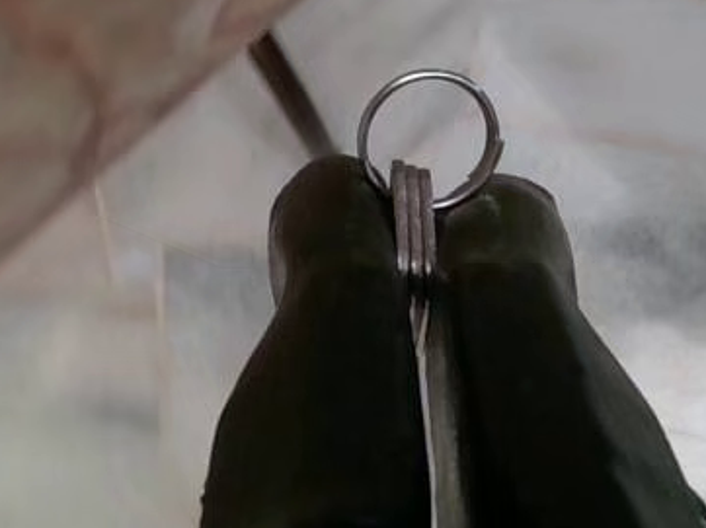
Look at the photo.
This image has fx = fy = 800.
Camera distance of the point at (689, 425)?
about 63.5cm
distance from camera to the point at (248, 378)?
about 7.1cm
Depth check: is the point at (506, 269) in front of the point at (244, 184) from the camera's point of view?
yes
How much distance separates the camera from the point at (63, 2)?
about 23.0cm
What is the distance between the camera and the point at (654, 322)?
about 63.2cm
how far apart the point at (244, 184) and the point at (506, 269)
about 57.5cm
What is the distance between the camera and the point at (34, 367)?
about 66.0cm
